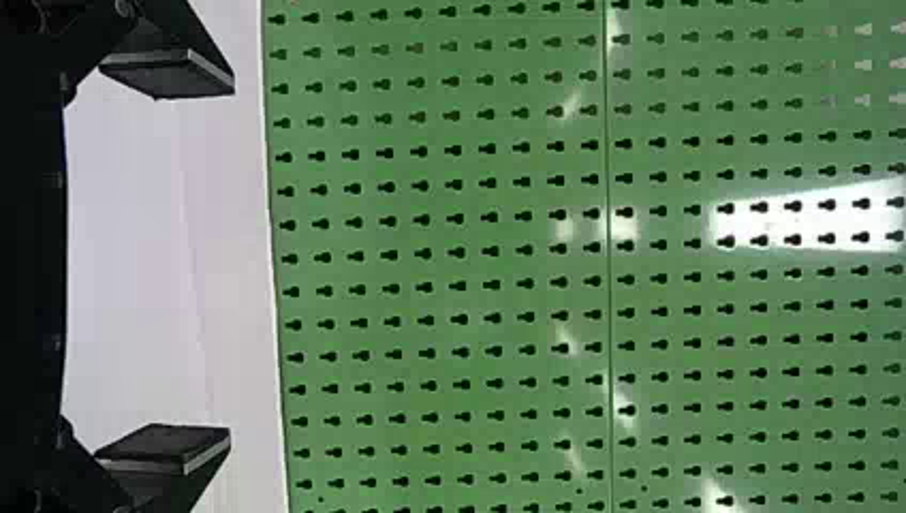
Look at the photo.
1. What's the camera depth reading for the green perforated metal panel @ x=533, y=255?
0.626 m.
